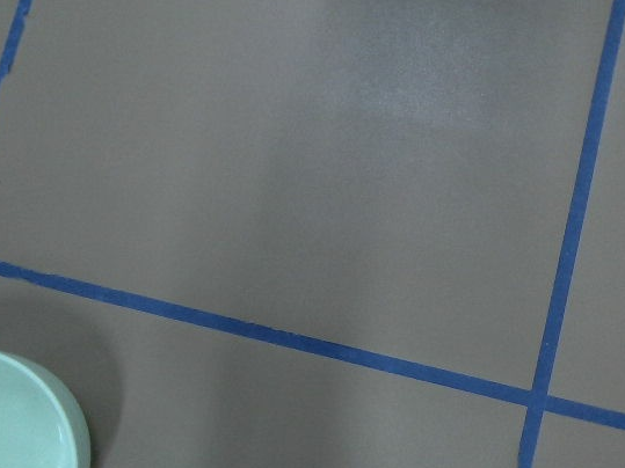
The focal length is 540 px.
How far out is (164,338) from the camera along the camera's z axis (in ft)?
1.163

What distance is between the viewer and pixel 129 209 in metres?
0.366

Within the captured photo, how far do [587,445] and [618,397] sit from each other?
0.117 ft

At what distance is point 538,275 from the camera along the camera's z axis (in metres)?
0.341

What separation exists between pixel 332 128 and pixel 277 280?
4.29 inches

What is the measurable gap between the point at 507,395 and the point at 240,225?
0.204 m

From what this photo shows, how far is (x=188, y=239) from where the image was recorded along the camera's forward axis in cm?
36.1

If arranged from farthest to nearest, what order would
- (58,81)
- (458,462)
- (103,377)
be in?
(58,81) → (103,377) → (458,462)

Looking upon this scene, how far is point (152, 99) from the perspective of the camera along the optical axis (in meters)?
0.374

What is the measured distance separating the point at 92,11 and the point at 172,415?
285 mm

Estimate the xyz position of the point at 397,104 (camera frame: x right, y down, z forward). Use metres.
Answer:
(0.057, -0.087, 0.361)

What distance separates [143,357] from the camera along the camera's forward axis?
0.354 m

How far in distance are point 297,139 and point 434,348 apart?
16.4cm

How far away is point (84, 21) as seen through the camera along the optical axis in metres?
0.385

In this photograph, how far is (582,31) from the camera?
1.173 ft

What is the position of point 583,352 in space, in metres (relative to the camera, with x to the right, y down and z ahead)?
(0.172, 0.075, 0.333)

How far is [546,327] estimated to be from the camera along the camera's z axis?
0.337 metres

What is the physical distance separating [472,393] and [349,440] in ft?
0.275

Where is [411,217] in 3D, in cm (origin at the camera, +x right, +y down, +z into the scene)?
(6.5, -1.1, 35.1)

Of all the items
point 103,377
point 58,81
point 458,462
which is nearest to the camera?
point 458,462

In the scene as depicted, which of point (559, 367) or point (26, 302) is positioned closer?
point (559, 367)

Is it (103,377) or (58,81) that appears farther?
(58,81)
